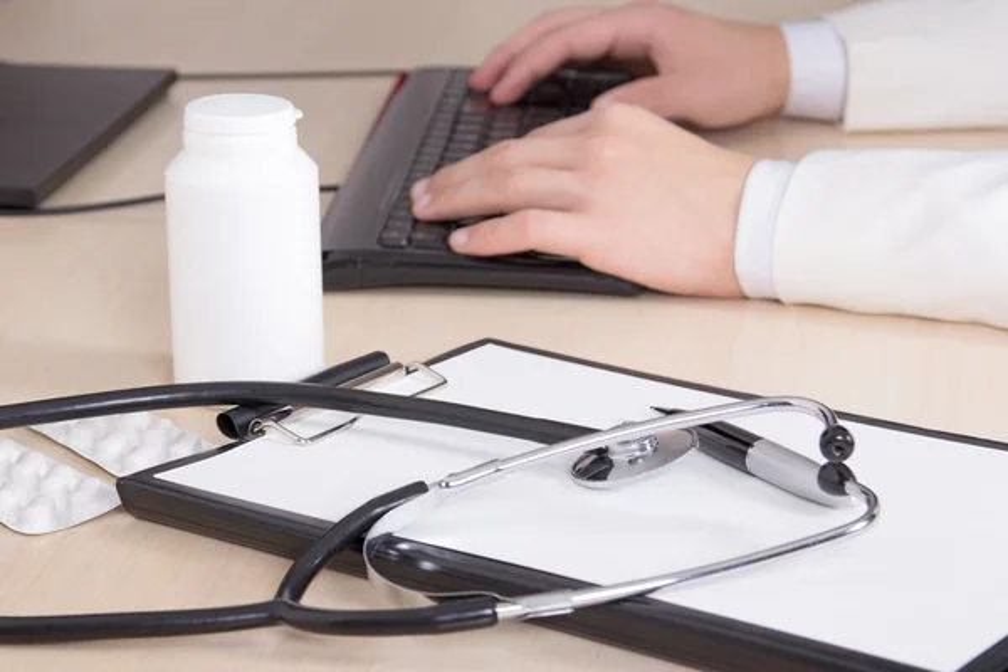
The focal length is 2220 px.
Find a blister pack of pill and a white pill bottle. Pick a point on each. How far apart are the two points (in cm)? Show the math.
Blister pack of pill: pixel (125, 441), depth ≈ 84.9 cm
White pill bottle: pixel (242, 246), depth ≈ 87.6 cm
Difference in the image plane ≈ 8.7 cm
Depth difference = 87.6 − 84.9 = 2.7 cm
Straight-line distance = √(difference in the image plane² + depth difference²) = √(8.7² + 2.7²) = 9.1 cm
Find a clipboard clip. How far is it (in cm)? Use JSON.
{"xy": [353, 383], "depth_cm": 88.6}
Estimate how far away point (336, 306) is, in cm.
100.4
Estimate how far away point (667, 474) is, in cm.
80.2
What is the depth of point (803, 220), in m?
1.024
